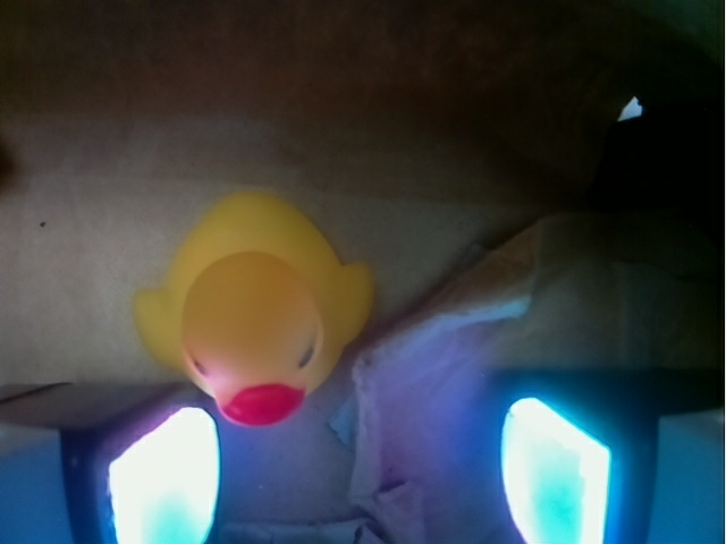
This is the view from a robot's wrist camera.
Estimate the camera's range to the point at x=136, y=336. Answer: Around 74 mm.
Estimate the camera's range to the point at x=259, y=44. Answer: Around 73 mm.
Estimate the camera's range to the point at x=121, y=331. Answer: Around 74 mm.
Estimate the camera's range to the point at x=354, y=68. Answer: Around 78 mm.
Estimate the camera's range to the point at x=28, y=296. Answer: Around 72 mm.
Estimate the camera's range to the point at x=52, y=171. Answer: Around 74 mm.
